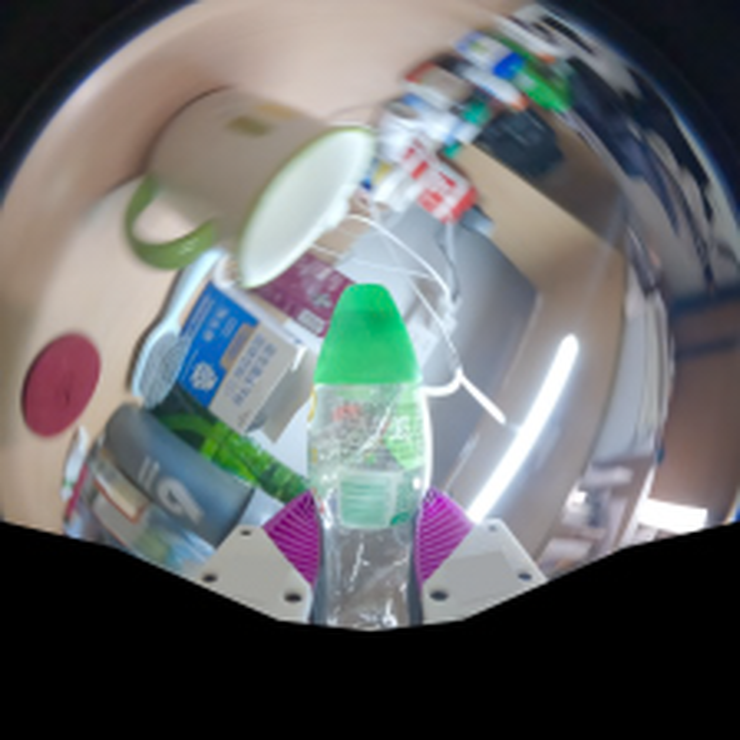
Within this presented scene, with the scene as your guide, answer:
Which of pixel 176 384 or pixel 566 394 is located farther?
pixel 566 394

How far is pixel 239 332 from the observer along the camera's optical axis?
10.59 inches

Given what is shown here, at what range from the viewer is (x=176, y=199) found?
87 millimetres

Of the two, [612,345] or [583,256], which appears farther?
[583,256]

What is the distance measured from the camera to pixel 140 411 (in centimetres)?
23.4

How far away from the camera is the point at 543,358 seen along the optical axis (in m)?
0.438

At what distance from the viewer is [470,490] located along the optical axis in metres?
0.401

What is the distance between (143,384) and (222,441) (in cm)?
13.6

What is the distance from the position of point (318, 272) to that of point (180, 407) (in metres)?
0.257

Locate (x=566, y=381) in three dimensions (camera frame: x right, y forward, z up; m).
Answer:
(0.287, 0.352, -0.019)

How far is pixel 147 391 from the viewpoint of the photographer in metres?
0.222

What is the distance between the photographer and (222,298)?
0.262m

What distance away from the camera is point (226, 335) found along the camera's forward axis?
270mm

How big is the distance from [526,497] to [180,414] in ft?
1.478

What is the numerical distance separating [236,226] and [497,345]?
26.10 inches

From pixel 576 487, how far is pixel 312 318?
37.0 centimetres

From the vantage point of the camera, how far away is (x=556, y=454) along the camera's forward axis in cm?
29.4

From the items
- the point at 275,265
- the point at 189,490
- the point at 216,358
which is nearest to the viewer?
the point at 275,265

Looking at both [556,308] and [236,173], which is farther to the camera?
[556,308]

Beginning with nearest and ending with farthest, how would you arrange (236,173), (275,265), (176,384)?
(236,173)
(275,265)
(176,384)

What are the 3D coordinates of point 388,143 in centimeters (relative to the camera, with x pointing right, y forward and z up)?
(2.4, 29.3, 29.5)

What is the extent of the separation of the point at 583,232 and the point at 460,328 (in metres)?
0.351

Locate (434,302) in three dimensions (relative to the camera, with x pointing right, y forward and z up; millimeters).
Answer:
(139, 604, 143)
